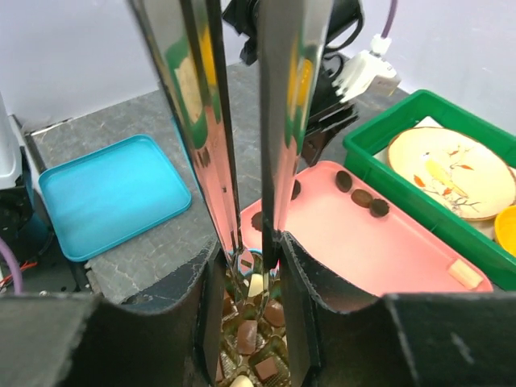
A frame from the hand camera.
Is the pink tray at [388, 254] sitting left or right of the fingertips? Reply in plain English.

Horizontally, the pink tray at [388, 254] is offset from the gripper to the right.

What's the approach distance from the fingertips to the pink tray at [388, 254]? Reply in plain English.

To be level with the pink tray at [388, 254], the gripper must still advance 13.9 cm.

